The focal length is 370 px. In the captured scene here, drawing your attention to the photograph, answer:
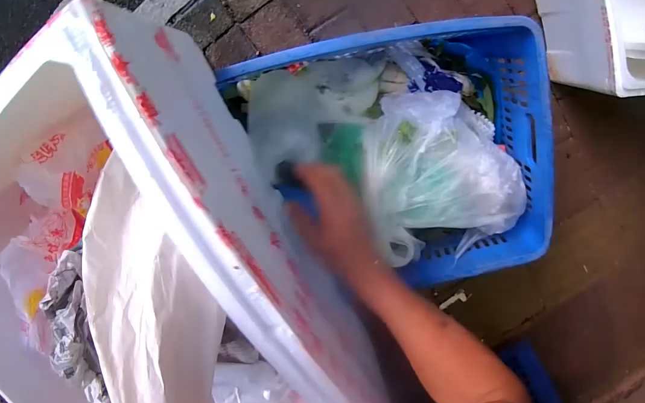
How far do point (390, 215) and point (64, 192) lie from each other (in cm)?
46.1

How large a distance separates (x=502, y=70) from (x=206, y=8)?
679 mm

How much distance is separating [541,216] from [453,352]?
0.334m

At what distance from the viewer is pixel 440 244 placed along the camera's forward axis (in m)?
0.657

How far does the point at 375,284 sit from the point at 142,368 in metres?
0.259

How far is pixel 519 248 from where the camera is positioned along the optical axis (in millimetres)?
578

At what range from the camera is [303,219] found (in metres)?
0.426

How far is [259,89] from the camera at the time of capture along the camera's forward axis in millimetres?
628

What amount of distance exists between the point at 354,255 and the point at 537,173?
1.239 feet

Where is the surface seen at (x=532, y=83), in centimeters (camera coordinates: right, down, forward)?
(31.9, -18.7, 48.3)

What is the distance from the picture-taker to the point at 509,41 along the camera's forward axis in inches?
21.49

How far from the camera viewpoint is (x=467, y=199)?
57.2 cm

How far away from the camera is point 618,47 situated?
18.50 inches

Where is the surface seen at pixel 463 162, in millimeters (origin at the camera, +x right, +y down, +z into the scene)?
(233, -67, 584)

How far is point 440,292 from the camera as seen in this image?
1019mm

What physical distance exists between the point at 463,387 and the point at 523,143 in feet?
1.450

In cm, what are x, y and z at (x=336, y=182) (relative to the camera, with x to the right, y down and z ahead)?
(1.6, -2.1, 42.6)

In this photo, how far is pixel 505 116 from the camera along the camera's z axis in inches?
24.92
